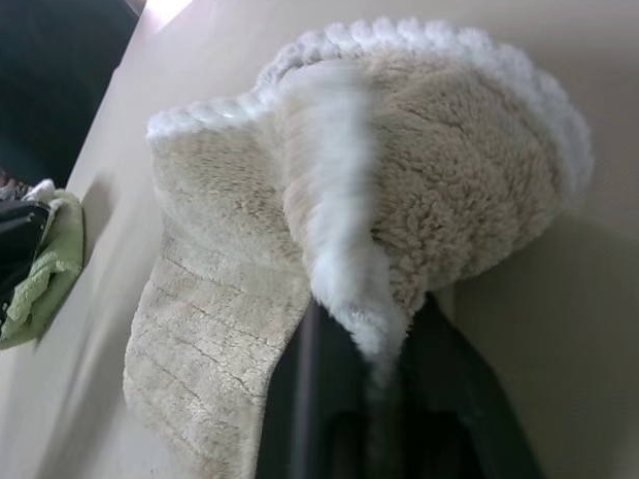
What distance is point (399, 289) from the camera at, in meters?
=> It's 0.065 m away.
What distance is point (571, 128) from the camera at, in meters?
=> It's 0.074 m away.
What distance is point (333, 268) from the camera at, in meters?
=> It's 0.063 m away.
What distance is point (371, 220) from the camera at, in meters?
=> It's 0.067 m away.
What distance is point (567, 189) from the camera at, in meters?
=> It's 0.073 m away.
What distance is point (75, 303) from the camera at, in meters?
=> It's 0.324 m away.
